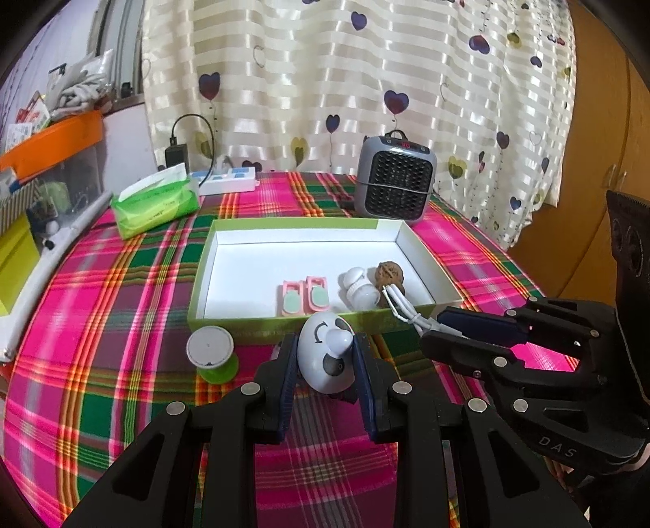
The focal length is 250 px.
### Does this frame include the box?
yes

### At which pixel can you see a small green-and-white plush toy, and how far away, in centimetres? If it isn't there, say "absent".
absent

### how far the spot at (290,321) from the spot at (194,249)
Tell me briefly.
The straight-line distance between the spot at (290,321) and the spot at (194,249) is 17.9 centimeters.

